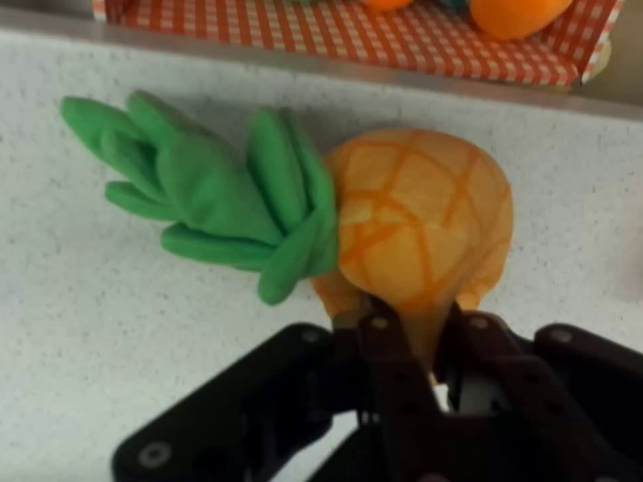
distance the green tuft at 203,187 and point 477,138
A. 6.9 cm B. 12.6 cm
B. 12.6 cm
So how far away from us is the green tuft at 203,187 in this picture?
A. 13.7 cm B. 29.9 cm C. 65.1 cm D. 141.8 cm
A. 13.7 cm
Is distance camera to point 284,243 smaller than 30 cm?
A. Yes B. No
A. Yes
